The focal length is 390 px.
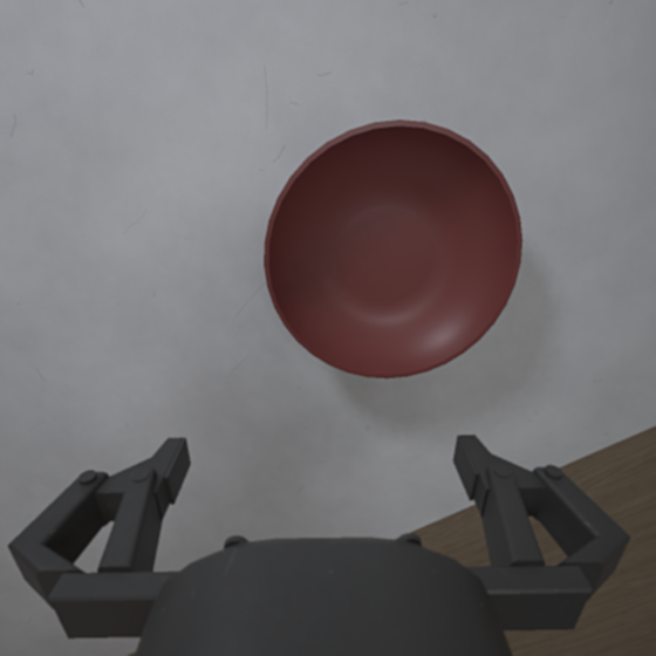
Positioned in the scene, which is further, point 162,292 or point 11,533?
point 11,533

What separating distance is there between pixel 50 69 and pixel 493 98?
0.872ft

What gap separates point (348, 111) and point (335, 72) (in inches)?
0.88

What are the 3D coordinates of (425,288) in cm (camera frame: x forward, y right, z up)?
(27.4, 6.9, 2.8)

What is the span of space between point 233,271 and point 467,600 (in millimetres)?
242

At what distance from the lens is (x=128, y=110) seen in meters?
0.237

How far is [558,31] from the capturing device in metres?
0.224

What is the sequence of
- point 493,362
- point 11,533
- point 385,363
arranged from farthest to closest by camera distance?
1. point 11,533
2. point 493,362
3. point 385,363

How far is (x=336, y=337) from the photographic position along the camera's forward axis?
27.2 cm

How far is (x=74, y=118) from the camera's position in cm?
23.9

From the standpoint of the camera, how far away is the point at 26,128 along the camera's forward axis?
240 millimetres

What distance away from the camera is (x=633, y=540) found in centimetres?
132.1

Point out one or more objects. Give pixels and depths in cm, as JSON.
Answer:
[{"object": "bowl", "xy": [393, 248], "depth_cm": 26.4}]

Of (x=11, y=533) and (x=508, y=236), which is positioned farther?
(x=11, y=533)

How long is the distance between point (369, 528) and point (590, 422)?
0.212 meters

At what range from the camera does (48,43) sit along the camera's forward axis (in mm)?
225

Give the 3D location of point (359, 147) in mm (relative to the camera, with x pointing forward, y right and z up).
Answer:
(224, 18, 105)

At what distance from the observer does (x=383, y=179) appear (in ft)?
0.805
